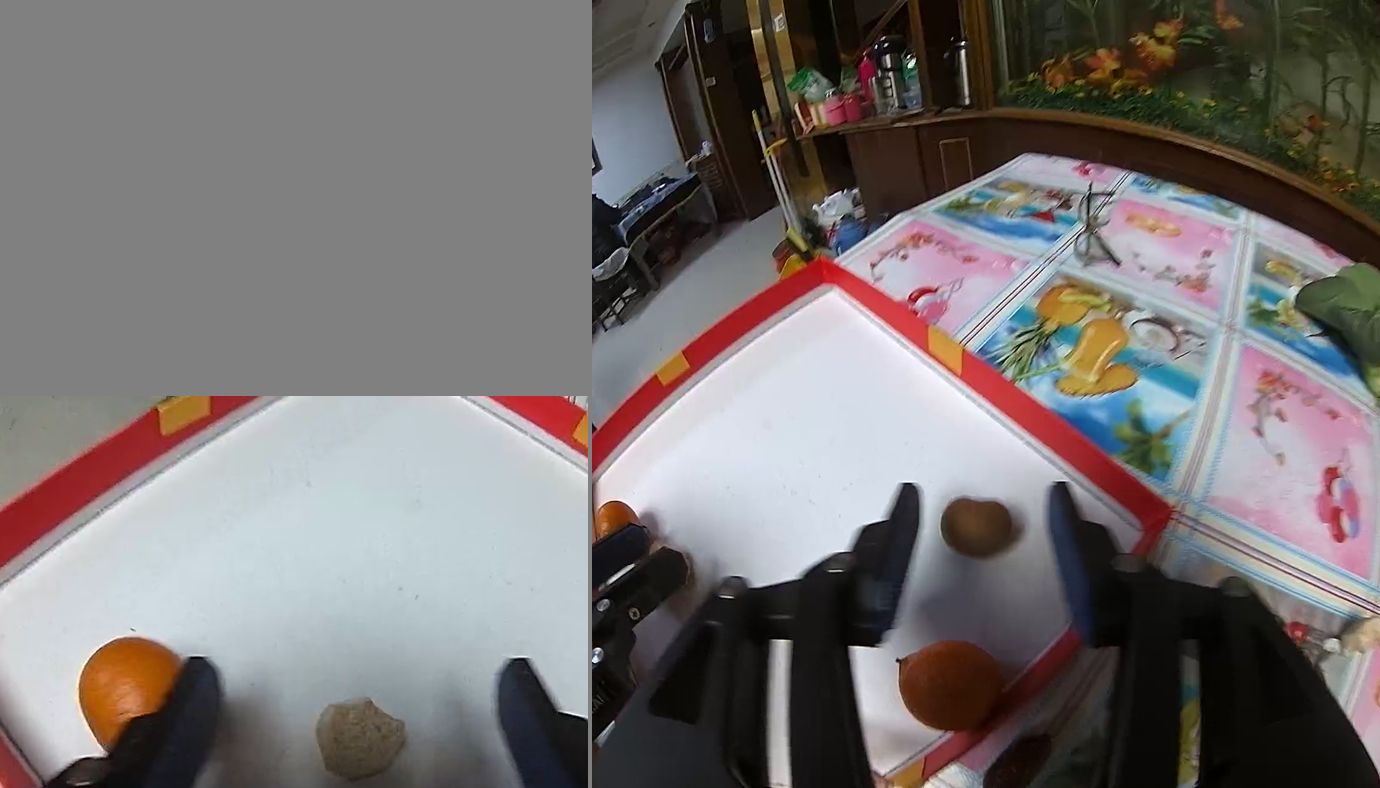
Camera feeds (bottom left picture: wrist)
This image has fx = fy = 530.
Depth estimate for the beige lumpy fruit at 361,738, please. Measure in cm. Depth: 13 centimeters.
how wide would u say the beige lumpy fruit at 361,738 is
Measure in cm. roughly 2 centimeters
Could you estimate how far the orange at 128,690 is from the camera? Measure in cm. About 12 centimeters from the camera.
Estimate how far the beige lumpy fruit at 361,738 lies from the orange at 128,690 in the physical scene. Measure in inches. They're about 2 inches apart.
